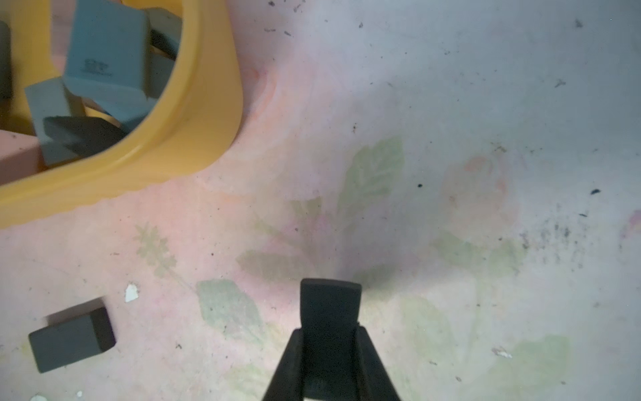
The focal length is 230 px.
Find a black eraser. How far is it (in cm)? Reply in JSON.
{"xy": [65, 343], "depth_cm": 13.9}
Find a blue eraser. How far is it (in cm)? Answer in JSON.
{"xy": [108, 56], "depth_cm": 9.5}
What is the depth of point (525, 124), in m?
0.129
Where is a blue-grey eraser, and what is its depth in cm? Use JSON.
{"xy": [56, 102], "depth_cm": 13.2}
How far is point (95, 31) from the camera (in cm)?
9.5
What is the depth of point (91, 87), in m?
0.094
